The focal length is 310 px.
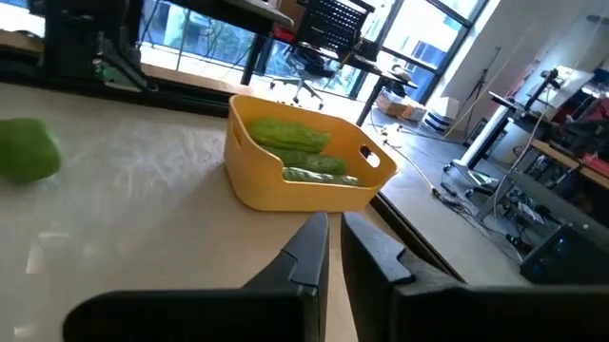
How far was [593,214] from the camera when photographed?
2.417 metres

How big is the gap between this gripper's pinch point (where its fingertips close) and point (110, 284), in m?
0.191

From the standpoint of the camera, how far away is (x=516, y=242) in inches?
110.08

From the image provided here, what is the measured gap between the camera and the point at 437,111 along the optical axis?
5.362 meters

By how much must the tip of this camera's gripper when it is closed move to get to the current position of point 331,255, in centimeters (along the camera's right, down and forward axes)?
(1.4, 7.1, 22.4)

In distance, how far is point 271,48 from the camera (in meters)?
3.512

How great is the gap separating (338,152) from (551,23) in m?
6.262

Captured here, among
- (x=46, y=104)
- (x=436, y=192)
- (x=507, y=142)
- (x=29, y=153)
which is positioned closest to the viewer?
(x=29, y=153)

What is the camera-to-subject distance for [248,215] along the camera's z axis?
1.094ft

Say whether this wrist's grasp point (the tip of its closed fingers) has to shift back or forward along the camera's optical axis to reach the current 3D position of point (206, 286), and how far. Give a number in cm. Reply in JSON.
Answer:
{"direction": "forward", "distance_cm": 13.2}

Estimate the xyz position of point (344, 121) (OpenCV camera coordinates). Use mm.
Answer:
(53, -76, 461)

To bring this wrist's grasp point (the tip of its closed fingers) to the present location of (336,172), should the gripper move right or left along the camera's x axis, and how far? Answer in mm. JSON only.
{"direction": "right", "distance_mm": 27}

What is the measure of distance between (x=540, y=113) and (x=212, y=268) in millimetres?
3538

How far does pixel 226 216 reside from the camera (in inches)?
12.53

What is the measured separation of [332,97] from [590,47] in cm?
402.6

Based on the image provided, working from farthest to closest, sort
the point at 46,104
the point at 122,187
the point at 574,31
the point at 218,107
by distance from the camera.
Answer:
the point at 574,31
the point at 218,107
the point at 46,104
the point at 122,187

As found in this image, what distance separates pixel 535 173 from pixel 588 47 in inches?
134.97

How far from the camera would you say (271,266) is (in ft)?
0.219

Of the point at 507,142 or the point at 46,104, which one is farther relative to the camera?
the point at 507,142

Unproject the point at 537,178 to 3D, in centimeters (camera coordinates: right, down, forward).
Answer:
(208.6, 5.6, 280.1)

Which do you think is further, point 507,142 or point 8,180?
point 507,142

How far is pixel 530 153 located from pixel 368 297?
3.355m

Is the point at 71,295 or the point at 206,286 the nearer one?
the point at 71,295

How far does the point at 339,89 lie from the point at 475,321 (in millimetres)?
4629

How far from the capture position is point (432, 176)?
3.471 metres

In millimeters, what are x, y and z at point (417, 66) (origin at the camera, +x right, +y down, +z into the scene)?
(1745, -1700, 4974)

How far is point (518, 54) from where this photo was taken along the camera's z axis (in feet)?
16.523
